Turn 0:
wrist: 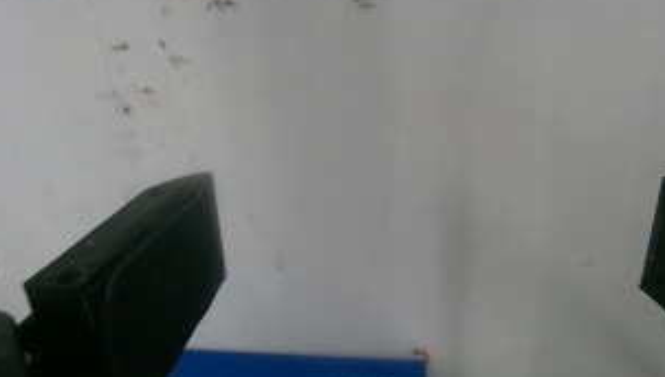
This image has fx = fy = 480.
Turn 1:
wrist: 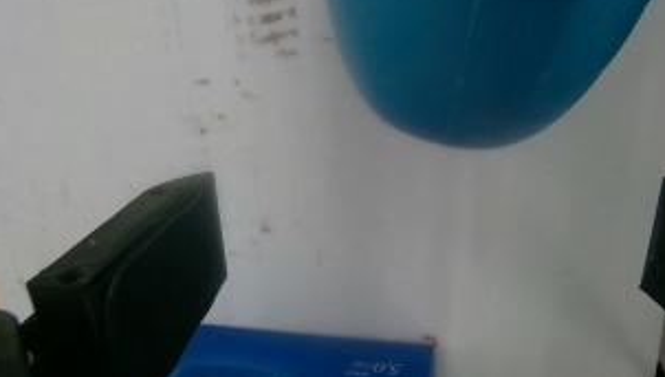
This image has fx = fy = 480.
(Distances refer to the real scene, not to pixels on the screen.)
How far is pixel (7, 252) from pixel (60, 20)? 19.5 cm
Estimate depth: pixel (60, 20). 32.5 cm
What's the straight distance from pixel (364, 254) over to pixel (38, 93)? 24.9 cm
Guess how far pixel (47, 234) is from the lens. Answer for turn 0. 30.4 cm
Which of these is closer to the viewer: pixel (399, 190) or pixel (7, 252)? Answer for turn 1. pixel (399, 190)
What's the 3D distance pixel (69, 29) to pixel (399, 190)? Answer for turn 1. 23.7 cm
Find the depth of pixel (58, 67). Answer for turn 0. 26.5 cm
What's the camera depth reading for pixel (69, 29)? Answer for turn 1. 32.6 cm
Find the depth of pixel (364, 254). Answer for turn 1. 31.9 cm
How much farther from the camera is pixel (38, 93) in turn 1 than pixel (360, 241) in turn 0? 9.4 cm
